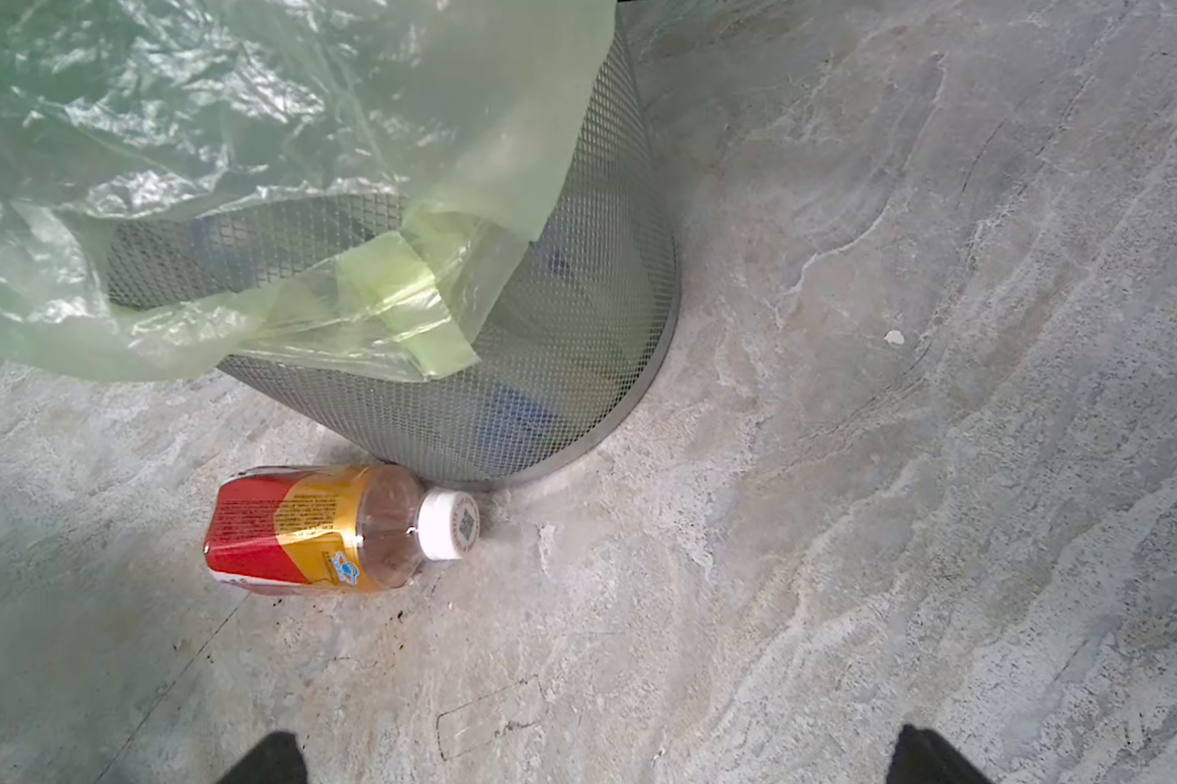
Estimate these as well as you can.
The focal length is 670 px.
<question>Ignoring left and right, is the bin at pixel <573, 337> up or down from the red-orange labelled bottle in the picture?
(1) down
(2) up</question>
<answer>(2) up</answer>
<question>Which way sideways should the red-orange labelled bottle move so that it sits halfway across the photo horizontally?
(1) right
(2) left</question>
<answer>(1) right</answer>
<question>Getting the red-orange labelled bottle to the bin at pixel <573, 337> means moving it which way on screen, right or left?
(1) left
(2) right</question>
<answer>(2) right</answer>
